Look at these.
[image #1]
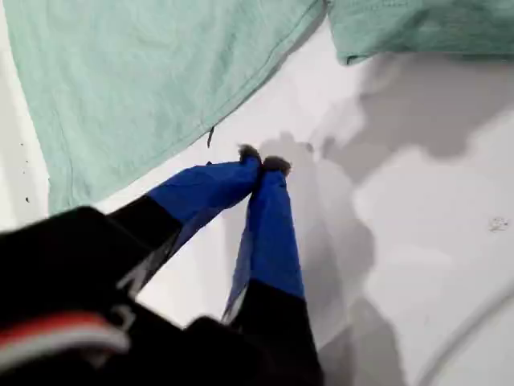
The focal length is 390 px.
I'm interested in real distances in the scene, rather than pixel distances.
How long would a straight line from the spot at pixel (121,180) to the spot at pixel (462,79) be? About 7.8 inches, straight-line.
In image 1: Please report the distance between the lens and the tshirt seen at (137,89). It's roughly 9.6 inches from the lens.
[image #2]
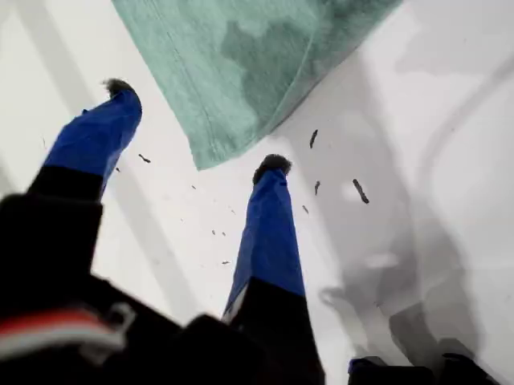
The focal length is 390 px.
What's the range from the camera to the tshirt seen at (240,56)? The camera is 8.8 inches from the tshirt seen at (240,56).
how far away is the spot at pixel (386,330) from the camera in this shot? It's roughly 9.9 inches from the lens.
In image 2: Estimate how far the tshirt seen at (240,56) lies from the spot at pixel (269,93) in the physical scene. approx 1.0 inches
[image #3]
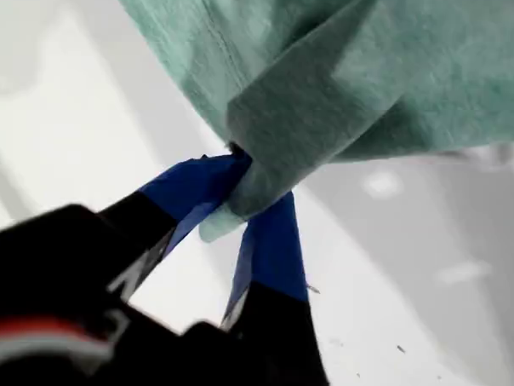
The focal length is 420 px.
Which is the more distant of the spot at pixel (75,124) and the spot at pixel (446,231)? The spot at pixel (75,124), it's more distant.
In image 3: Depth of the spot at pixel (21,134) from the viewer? Around 8.5 inches.
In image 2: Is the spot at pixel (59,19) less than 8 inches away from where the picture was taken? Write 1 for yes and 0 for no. 0
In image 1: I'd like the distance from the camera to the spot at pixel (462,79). About 6.5 inches from the camera.
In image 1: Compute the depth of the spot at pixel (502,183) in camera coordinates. Somewhere near 6.3 inches.
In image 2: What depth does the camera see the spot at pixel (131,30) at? Somewhere near 9.8 inches.
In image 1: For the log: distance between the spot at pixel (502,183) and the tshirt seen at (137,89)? It comes to 7.9 inches.
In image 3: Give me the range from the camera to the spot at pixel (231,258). 7.7 inches, roughly.
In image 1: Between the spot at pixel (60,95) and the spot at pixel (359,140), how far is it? Straight line: 8.1 inches.
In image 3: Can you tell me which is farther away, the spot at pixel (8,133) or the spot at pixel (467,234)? I think the spot at pixel (8,133).
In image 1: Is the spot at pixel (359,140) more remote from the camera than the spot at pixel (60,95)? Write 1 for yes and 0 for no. 0
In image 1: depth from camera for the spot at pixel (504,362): Roughly 6.5 inches.
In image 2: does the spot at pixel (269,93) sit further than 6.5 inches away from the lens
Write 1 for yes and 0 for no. 1
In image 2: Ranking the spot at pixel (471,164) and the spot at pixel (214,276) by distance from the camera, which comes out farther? The more distant is the spot at pixel (214,276).
